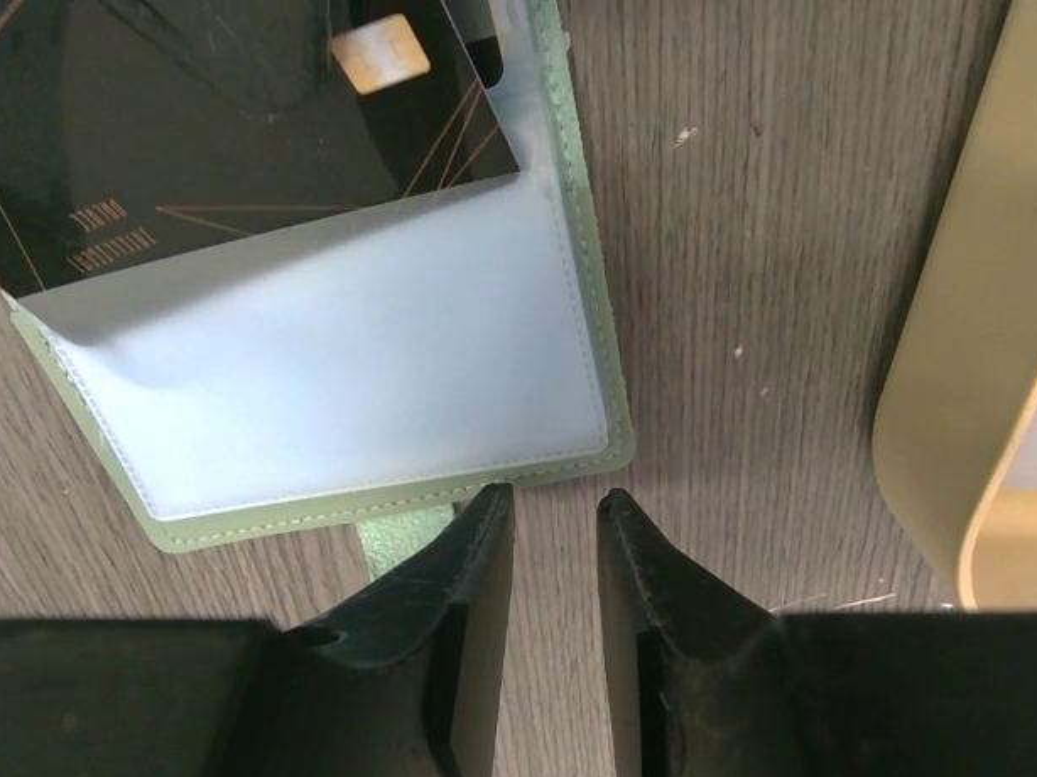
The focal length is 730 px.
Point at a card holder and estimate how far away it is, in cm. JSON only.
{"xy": [352, 364], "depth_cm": 13.5}
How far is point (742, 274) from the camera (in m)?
0.140
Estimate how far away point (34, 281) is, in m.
0.110
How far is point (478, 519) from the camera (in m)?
0.120
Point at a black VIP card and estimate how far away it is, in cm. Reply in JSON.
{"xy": [98, 135], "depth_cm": 9.9}
